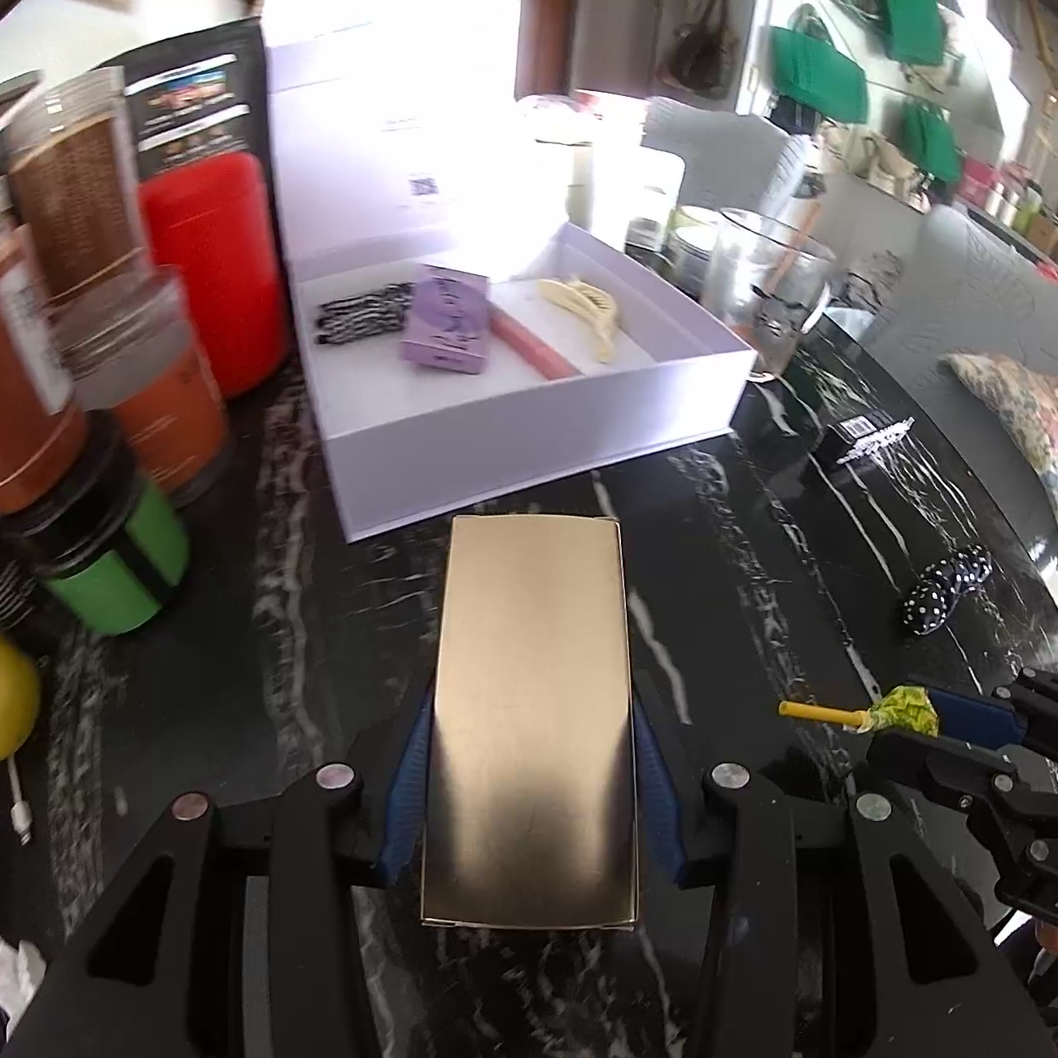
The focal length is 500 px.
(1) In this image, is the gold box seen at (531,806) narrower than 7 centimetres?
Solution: Yes.
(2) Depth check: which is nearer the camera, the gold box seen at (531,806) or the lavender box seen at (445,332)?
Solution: gold box
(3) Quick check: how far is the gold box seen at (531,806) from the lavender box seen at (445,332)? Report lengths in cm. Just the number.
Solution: 25.9
